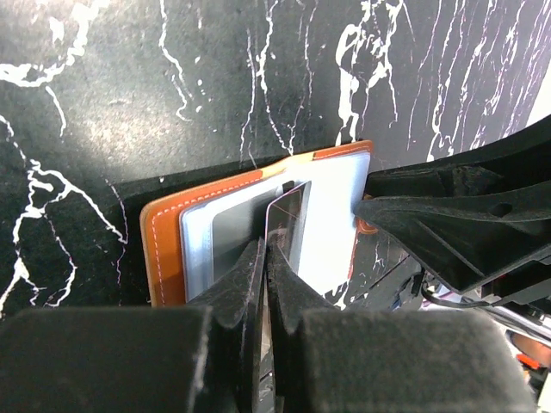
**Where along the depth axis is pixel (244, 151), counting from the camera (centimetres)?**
15

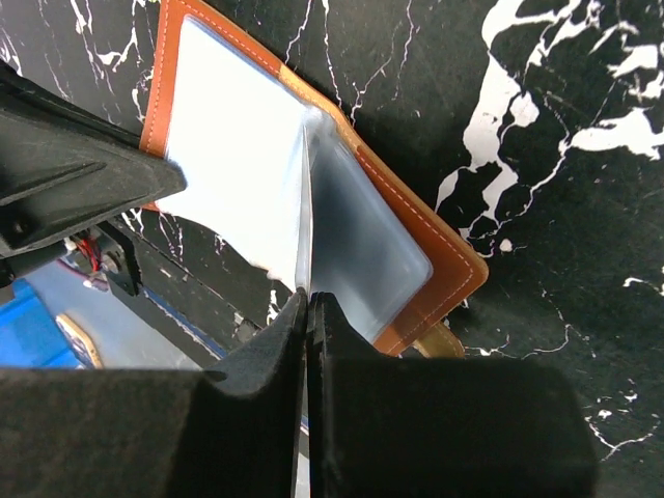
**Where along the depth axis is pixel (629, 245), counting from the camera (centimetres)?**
11

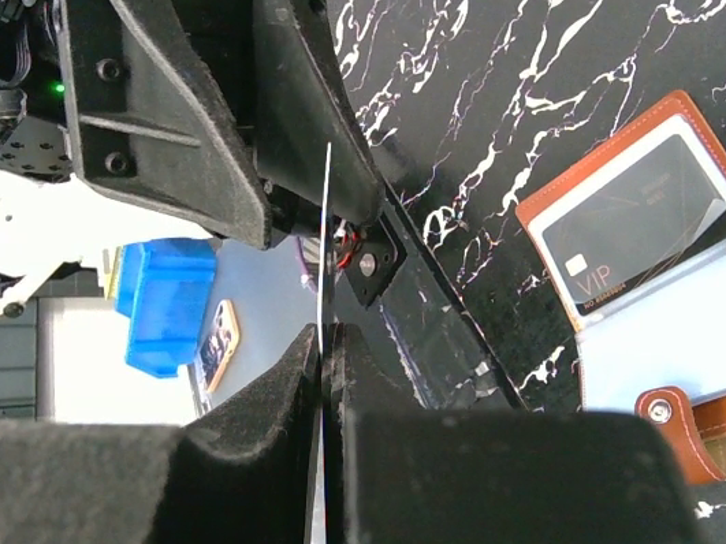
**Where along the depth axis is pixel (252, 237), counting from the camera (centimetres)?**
15

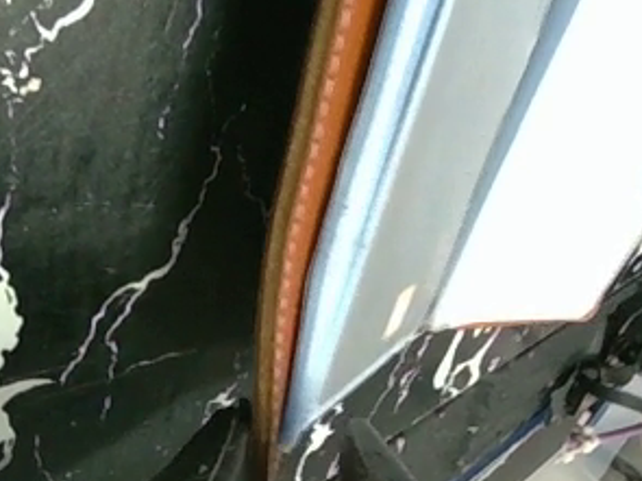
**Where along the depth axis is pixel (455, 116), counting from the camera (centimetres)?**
14

